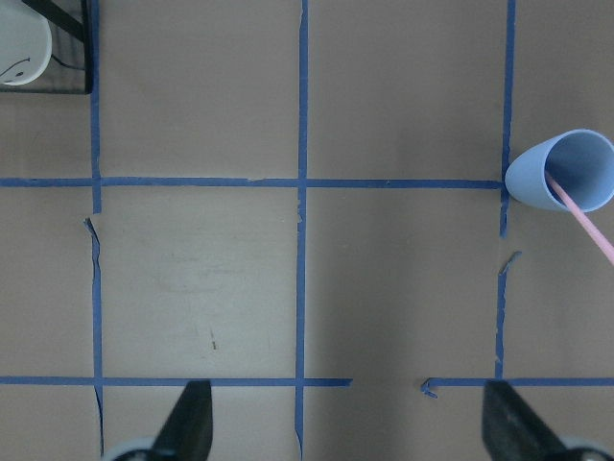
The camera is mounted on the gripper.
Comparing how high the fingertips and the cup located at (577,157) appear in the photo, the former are lower.
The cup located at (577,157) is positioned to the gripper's right.
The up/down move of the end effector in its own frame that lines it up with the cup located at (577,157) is 4.0 inches up.
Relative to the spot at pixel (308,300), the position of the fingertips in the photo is lower.
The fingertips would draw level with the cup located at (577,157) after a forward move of 12.4 inches.
